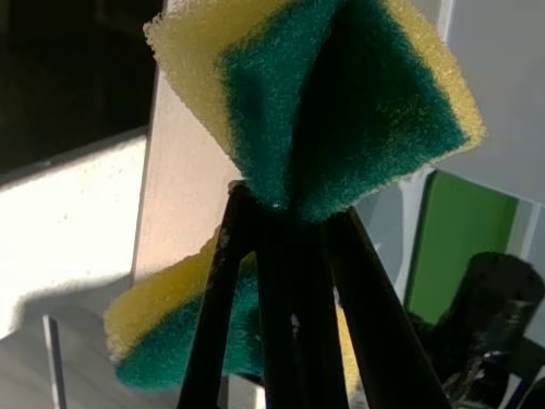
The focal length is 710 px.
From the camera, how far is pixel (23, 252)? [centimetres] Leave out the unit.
41.3
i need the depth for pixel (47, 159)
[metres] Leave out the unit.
0.420
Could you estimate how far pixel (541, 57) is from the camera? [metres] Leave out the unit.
0.617
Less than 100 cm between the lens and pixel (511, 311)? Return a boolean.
True
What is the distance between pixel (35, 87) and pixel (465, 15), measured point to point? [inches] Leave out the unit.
14.8
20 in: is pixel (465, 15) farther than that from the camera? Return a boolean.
True
